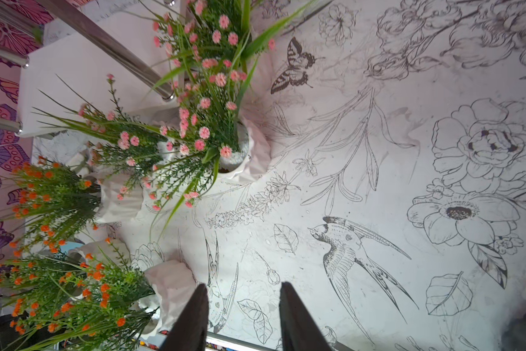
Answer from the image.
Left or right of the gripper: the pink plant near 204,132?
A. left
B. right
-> A
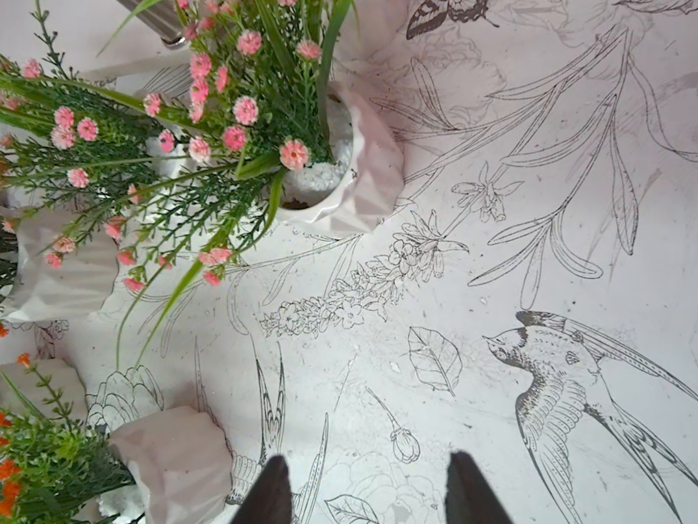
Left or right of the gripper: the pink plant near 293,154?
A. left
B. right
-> A
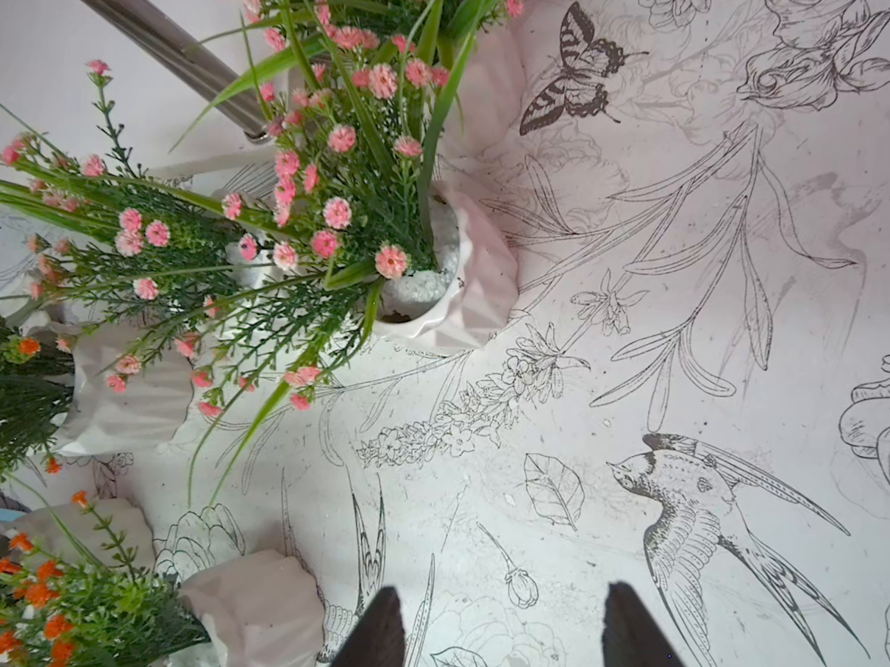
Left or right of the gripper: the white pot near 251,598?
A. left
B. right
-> A
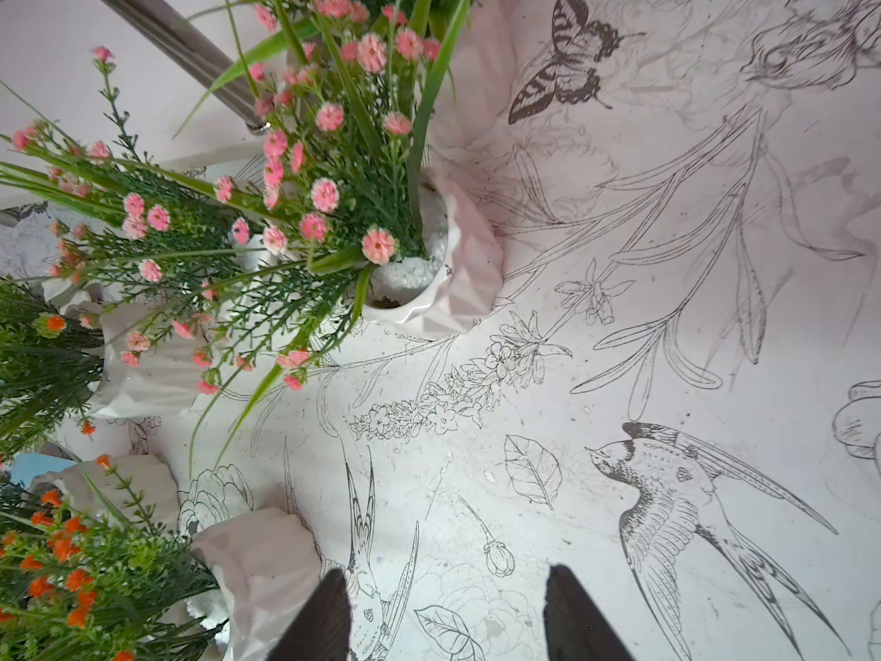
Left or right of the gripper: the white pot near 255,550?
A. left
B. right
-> A
